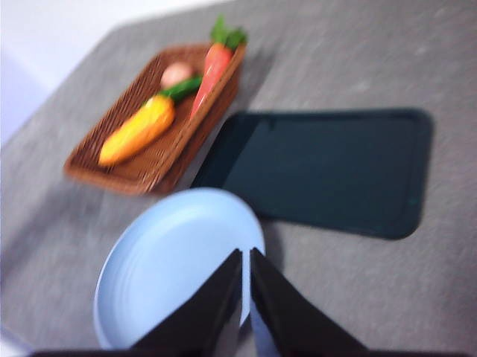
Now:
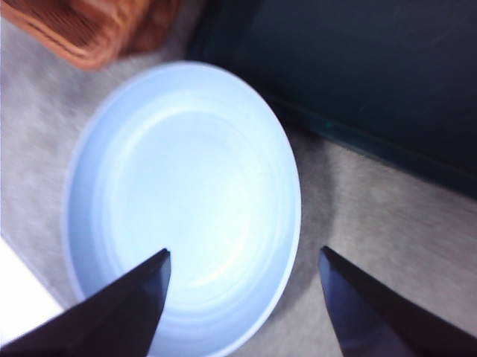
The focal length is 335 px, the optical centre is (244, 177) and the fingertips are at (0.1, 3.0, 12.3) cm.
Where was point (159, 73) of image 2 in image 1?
[177, 195]
